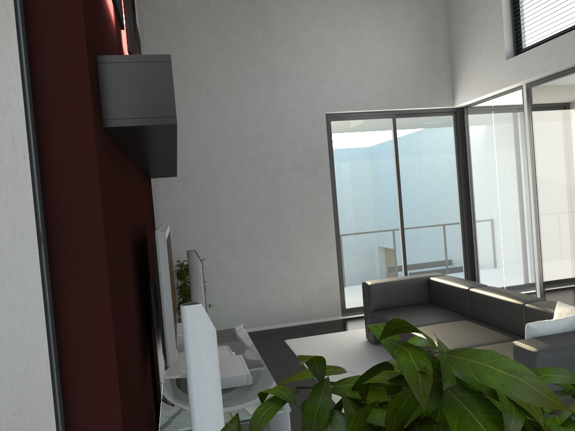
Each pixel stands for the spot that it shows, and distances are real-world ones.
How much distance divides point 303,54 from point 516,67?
8.29 ft

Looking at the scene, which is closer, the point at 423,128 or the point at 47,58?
the point at 47,58

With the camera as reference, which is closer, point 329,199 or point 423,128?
point 329,199

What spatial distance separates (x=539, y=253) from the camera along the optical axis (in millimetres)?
5683

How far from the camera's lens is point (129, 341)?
233 centimetres

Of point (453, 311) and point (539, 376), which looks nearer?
point (539, 376)

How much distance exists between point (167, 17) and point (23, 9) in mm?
4561

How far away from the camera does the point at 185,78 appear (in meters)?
6.06

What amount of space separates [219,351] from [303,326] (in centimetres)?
237

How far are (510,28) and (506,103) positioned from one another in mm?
858

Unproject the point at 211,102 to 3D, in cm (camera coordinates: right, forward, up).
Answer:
(-94, 613, 139)

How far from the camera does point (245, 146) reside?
623cm

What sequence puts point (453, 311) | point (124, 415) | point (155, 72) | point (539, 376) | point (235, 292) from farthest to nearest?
point (235, 292) → point (453, 311) → point (155, 72) → point (124, 415) → point (539, 376)

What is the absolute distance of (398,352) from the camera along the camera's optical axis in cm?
36

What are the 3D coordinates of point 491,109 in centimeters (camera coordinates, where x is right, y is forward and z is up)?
(259, 632, 135)

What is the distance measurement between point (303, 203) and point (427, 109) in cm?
222

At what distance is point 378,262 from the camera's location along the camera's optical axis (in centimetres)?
675

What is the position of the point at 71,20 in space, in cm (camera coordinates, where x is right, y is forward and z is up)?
(-79, 182, 71)

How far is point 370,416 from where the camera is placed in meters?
0.41

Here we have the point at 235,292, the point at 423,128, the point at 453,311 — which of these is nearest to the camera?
the point at 453,311

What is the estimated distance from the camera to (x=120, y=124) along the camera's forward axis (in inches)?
82.6

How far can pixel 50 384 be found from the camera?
3.20 ft

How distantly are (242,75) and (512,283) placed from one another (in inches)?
167
